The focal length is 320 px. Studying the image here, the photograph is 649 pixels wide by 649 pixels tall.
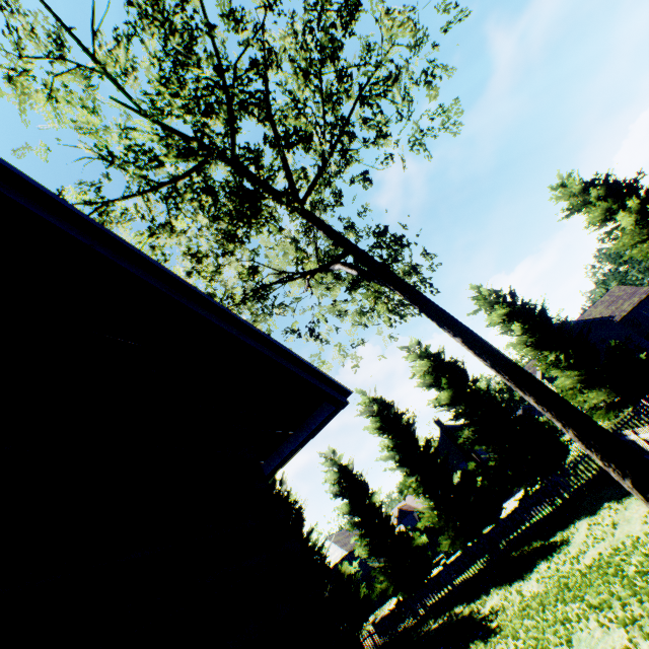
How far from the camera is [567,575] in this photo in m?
9.08

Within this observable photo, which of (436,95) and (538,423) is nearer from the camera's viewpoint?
(436,95)

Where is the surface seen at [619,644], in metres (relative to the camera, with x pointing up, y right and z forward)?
(-5.32, 4.90, 5.39)

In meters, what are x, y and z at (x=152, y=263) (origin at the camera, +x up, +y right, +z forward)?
(0.43, -1.20, 2.27)

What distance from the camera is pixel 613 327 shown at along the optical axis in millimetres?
38031

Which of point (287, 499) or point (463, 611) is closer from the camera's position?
point (463, 611)

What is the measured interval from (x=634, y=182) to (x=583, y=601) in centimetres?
2467

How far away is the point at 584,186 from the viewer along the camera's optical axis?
878 inches

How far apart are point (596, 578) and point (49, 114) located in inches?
806

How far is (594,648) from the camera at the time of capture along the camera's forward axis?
5738mm

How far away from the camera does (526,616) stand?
856 centimetres

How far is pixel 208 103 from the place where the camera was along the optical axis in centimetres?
1124

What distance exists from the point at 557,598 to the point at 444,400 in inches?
488

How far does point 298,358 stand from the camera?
10.3 ft

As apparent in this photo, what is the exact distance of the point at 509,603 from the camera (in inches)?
414

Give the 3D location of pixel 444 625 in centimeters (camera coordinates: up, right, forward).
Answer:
(-1252, 500, 1351)

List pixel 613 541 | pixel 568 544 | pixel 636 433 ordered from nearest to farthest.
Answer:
1. pixel 613 541
2. pixel 636 433
3. pixel 568 544

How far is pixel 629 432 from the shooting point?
36.1 ft

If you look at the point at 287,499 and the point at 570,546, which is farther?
the point at 287,499

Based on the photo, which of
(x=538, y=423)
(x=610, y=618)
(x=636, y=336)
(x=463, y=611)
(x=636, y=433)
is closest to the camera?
(x=610, y=618)

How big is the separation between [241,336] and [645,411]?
20.8 metres

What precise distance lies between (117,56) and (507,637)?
68.7 ft

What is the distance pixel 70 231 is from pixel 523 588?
49.7ft
